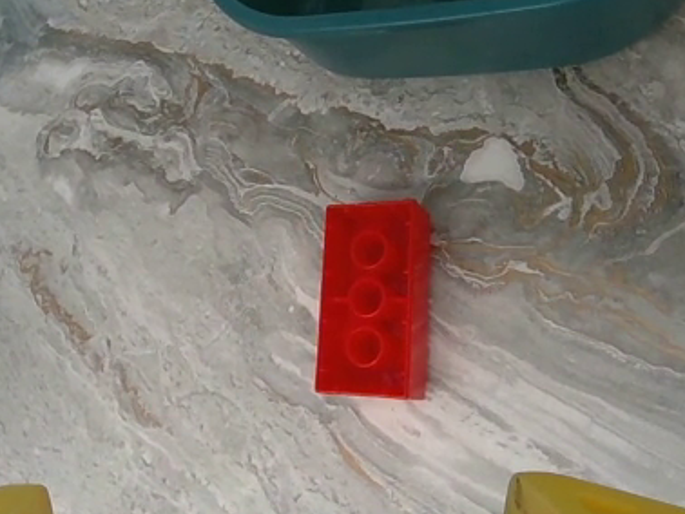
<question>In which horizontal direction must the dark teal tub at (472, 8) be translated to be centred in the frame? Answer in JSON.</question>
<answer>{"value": "left"}</answer>
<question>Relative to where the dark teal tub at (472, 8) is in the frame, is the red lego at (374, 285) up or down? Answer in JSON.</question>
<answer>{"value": "down"}</answer>
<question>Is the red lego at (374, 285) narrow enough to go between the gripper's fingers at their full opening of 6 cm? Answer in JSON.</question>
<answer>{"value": true}</answer>
